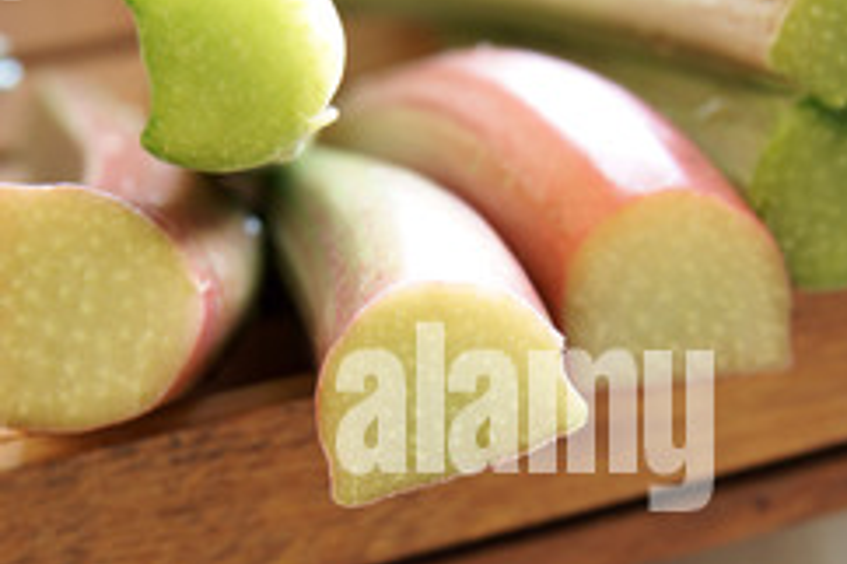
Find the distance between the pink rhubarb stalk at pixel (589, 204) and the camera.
~32.2 cm
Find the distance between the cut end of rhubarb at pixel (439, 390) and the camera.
~30.1 cm
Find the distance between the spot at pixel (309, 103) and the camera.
~30.3 cm
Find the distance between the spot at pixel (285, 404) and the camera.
~33.5 cm
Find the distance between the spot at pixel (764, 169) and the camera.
~32.9 cm
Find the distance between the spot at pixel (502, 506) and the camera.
~35.7 cm
